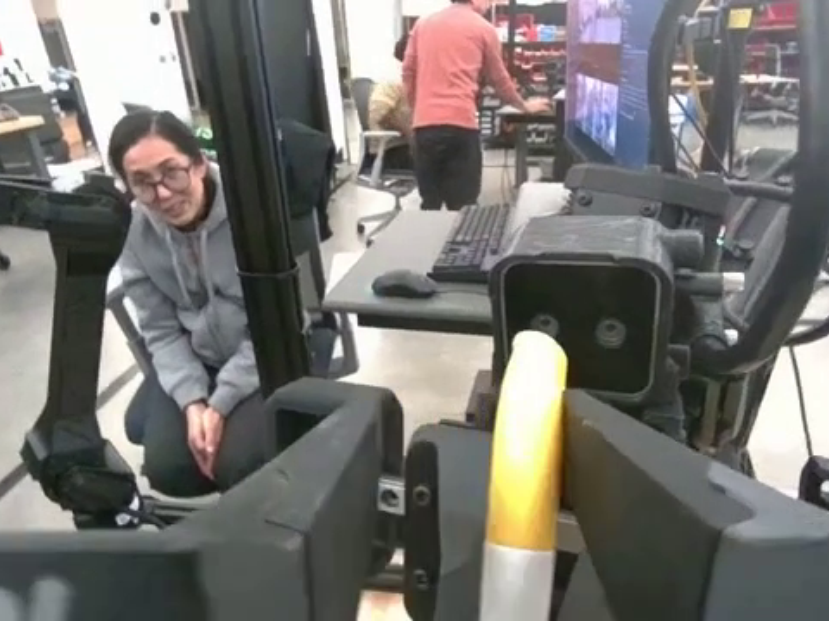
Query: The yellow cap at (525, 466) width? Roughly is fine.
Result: ~12mm
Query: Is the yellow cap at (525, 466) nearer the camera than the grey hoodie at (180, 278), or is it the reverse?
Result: the yellow cap
